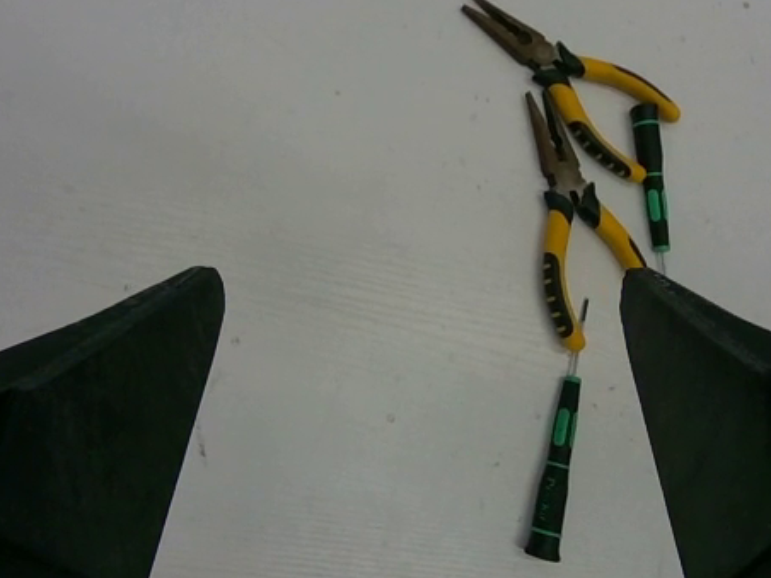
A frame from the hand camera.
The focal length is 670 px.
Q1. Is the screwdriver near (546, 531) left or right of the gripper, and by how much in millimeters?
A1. right 59 millimeters

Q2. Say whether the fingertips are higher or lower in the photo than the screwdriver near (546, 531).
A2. higher

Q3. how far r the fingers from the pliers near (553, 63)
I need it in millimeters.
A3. 311 millimeters

